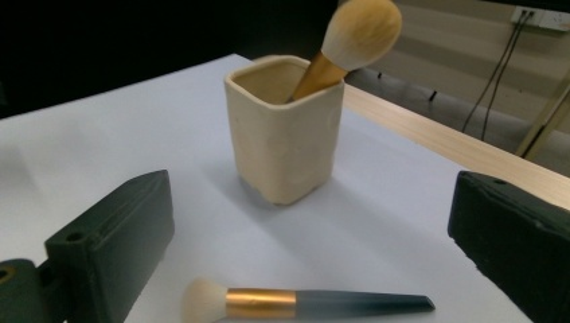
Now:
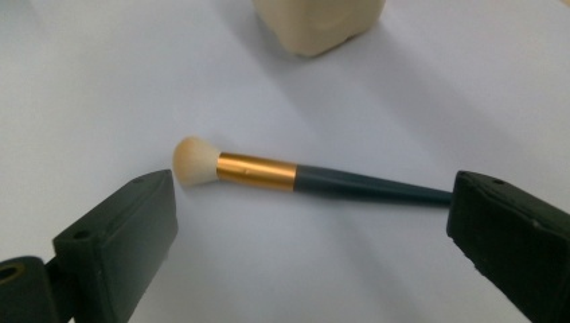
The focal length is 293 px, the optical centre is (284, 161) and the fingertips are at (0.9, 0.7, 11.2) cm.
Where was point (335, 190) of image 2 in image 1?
[331, 308]
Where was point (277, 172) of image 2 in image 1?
[280, 300]
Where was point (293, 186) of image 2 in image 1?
[295, 311]
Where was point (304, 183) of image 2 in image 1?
[303, 307]
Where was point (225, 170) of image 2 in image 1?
[233, 304]
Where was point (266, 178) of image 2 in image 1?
[271, 306]
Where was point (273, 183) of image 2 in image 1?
[277, 311]
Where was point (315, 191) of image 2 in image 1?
[314, 313]
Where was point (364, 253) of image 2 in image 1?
out of view
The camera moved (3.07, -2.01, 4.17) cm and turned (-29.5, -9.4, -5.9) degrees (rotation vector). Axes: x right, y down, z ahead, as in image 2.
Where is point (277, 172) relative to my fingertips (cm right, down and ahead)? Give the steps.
In image 1: (280, 300)
Lens distortion: small
Without the rotation = (280, 300) rotated by (29.5, 9.4, 5.9) degrees = (322, 142)
Disparity in x = 322 - 277 = 45 px
Pixels from centre = 322 - 284 = 38 px
Depth = (focal length · move right - pixels from centre · move ahead) / disparity = (293 · 3.07 - 38 · 4.17) / 45 = (899.51 - 158.46) / 45 = 741.05 / 45 = 16.5 cm
Right of the camera = (x - centre x) · depth / focal length = (277 - 284) · 16.5 / 293 = -0.4 cm
Down from the camera = (y - centre y) · depth / focal length = (172 - 161) · 16.5 / 293 = 0.6 cm
Offset = (right, down, depth) - fingertips = (-0.4, 0.6, 16.5) - (0.9, 0.7, 11.2) = (-1.3, -0.1, 5.3) cm
Would the fingertips close on that exact spot? no
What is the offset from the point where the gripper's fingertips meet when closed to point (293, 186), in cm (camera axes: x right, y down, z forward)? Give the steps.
In image 1: (295, 311)
Lens distortion: small
Without the rotation = (295, 311) rotated by (29.5, 9.4, 5.9) degrees = (334, 152)
Disparity in x = 334 - 293 = 41 px
Pixels from centre = 334 - 284 = 50 px
Depth = (focal length · move right - pixels from centre · move ahead) / disparity = (293 · 3.07 - 50 · 4.17) / 41 = (899.51 - 208.5) / 41 = 691.01 / 41 = 16.9 cm
Right of the camera = (x - centre x) · depth / focal length = (293 - 284) · 16.9 / 293 = 0.5 cm
Down from the camera = (y - centre y) · depth / focal length = (186 - 161) · 16.9 / 293 = 1.4 cm
Offset = (right, down, depth) - fingertips = (0.5, 1.4, 16.9) - (0.9, 0.7, 11.2) = (-0.4, 0.7, 5.7) cm
Would the fingertips close on that exact spot? no
